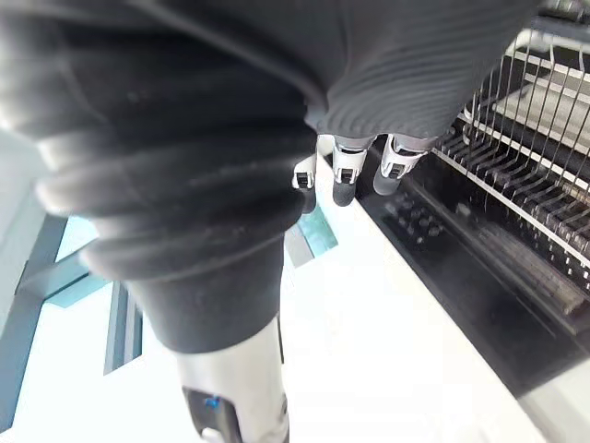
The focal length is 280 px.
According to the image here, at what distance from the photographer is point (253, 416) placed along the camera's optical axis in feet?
0.23

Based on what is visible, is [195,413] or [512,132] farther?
[512,132]

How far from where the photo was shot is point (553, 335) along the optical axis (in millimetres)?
337

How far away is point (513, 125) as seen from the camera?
498 mm

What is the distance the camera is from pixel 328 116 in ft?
0.28

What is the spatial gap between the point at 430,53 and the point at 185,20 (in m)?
0.05

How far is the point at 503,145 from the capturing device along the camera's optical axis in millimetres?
494

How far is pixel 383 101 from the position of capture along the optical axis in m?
0.08

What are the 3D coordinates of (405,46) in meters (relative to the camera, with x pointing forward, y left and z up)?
(0.062, -0.026, 0.041)

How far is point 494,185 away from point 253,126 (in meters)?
0.56

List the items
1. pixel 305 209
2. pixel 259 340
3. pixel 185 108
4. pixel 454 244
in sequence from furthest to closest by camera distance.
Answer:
1. pixel 454 244
2. pixel 305 209
3. pixel 259 340
4. pixel 185 108

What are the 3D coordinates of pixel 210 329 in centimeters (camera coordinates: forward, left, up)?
(6.4, 1.8, -2.2)

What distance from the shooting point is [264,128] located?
0.185 ft

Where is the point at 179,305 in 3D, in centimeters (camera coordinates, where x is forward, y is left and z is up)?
(6.1, 2.4, -1.6)

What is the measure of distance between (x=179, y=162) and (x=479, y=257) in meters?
0.49

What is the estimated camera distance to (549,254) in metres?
0.40

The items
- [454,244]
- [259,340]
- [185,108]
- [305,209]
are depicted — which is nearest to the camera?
[185,108]

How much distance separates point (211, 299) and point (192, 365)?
1.8 cm

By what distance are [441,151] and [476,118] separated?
9.0 cm

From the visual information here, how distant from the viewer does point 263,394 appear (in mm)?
71

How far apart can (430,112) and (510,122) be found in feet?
1.89

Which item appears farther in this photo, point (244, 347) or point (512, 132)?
point (512, 132)
